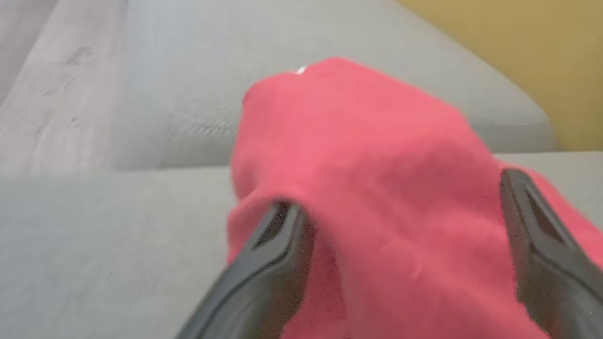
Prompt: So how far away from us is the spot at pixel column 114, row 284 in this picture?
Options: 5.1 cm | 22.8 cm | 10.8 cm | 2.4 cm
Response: 22.8 cm

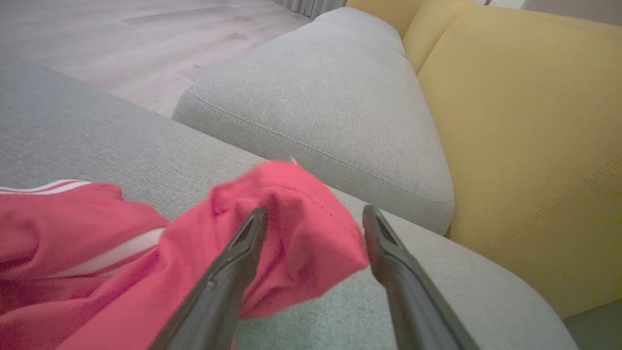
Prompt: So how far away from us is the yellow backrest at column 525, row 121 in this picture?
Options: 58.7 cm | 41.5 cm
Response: 41.5 cm

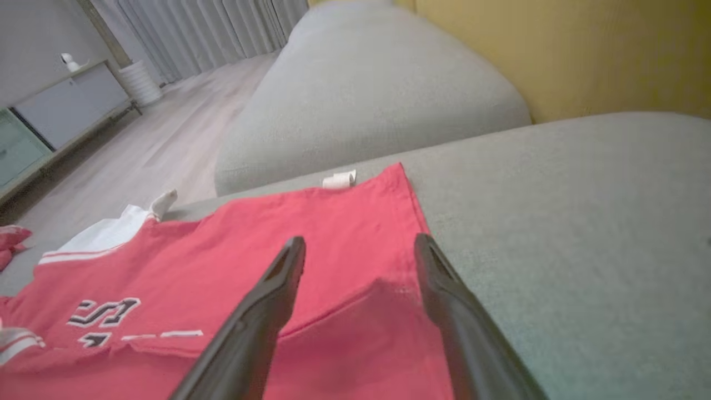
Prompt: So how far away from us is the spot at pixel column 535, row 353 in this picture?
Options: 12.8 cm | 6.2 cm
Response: 12.8 cm

